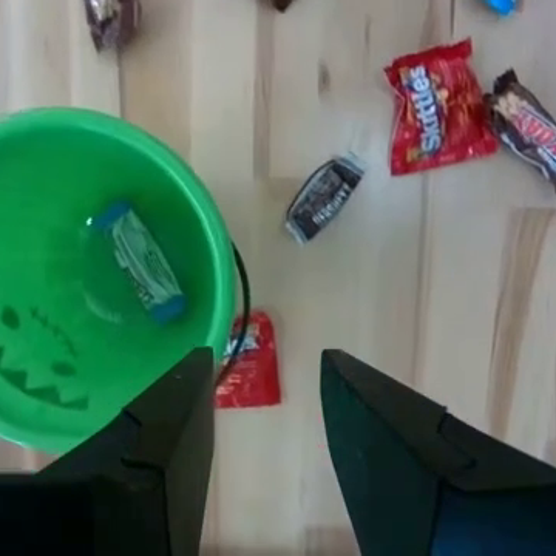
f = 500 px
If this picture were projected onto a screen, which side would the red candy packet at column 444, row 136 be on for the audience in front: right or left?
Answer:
right
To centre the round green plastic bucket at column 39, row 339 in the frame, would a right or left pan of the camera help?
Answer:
left
